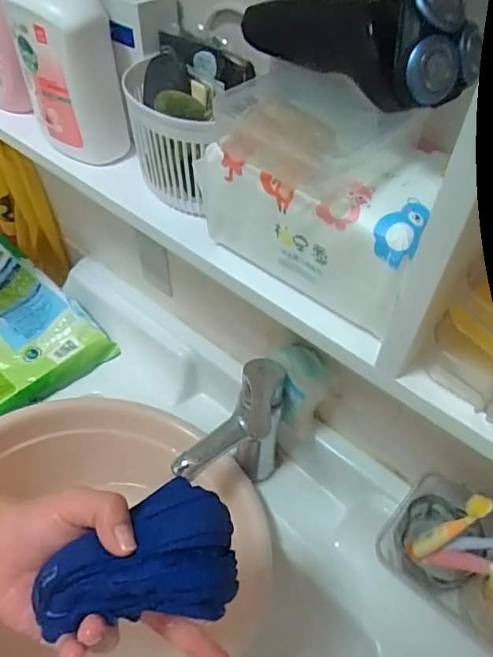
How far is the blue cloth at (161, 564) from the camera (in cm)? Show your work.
Opposite edges: (32, 588), (236, 560)
Physical span: about 12.9 cm
Span in pixels = sqrt((236 - 32)^2 + (588 - 560)^2) = 206 px
Focal length: about 500 px
Depth = focal length * physical span / span in pixels = 500 * 12.9 / 206 = 31.3 cm
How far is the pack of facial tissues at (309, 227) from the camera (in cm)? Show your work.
Opposite edges: (193, 164), (416, 249)
Physical span: about 15.1 cm
Span in pixels = sqrt((416 - 193)^2 + (249 - 164)^2) = 239 px
Depth = focal length * physical span / span in pixels = 500 * 15.1 / 239 = 31.6 cm
